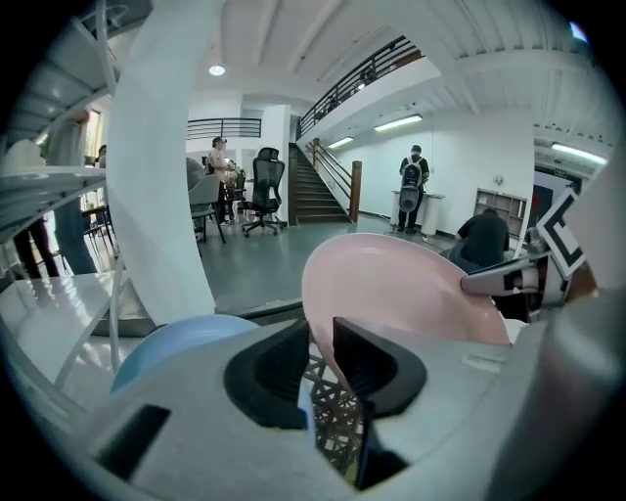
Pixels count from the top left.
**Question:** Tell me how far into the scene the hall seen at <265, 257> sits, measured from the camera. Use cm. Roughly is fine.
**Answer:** 133 centimetres

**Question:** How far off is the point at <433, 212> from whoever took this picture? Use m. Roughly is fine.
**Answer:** 2.20 metres

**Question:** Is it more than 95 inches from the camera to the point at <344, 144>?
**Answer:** Yep

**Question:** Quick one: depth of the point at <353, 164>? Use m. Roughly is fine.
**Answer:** 2.66 metres

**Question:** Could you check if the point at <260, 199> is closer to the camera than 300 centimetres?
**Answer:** Yep

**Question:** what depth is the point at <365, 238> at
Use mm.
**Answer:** 173 millimetres

